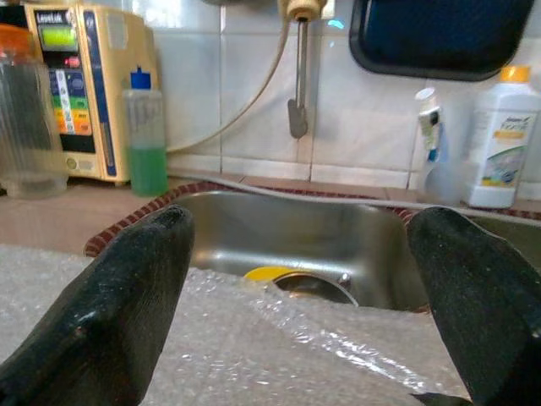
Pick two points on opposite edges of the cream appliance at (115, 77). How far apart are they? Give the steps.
Physical size ≈ 18.7 cm
Edge pixels: (53, 99), (156, 63)
Size in pixels = √((156 - 53)² + (99 - 63)²) = 109 px
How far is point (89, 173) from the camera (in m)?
0.587
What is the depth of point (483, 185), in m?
0.563
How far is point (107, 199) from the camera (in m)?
0.559
